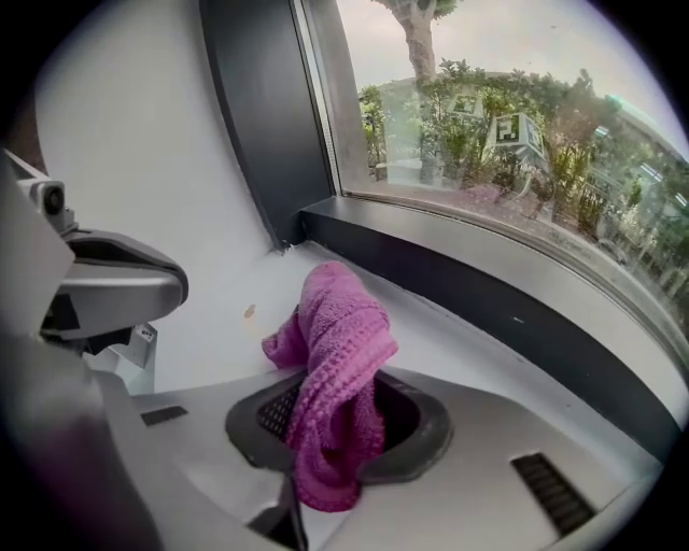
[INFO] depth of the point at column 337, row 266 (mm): 130
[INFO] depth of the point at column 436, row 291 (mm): 120
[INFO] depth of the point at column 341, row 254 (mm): 202
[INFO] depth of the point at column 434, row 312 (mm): 126
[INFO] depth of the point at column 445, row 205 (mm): 153
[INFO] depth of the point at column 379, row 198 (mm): 207
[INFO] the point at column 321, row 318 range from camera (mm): 91
